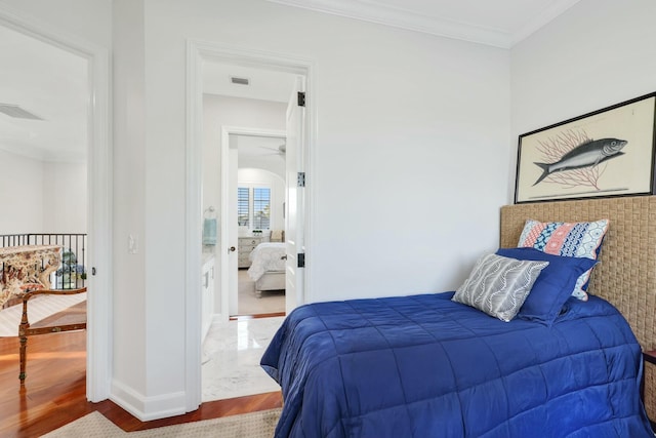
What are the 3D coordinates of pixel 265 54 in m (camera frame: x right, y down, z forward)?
(-0.40, -1.05, 1.95)

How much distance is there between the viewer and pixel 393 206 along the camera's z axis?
2.20 meters

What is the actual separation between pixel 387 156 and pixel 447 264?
0.93m

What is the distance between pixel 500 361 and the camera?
1.27 meters

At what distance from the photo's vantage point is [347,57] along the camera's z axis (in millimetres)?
2102

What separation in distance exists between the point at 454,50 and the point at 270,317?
3.38m

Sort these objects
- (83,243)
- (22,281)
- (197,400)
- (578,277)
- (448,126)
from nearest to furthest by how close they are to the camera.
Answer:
1. (578,277)
2. (197,400)
3. (448,126)
4. (22,281)
5. (83,243)

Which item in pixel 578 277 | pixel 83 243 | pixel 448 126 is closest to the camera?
pixel 578 277

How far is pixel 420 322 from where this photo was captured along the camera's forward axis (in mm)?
1502

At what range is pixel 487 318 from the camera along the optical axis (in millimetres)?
1551

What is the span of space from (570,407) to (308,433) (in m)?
1.21

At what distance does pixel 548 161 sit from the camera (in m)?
2.19

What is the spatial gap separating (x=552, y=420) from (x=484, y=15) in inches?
98.8

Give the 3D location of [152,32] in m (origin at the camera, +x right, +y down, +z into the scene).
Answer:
(-1.04, -1.11, 1.81)

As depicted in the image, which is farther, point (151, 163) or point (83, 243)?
point (83, 243)

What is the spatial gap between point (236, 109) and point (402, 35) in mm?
2090

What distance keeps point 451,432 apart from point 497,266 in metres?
0.97

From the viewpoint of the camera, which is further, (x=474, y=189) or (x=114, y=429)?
(x=474, y=189)

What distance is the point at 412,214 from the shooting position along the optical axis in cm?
224

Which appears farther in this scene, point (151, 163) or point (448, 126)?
point (448, 126)

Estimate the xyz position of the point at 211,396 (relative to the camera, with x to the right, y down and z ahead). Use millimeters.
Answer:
(-794, 1211, 2086)

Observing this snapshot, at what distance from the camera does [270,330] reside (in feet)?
11.0

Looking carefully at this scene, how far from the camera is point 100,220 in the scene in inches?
77.3
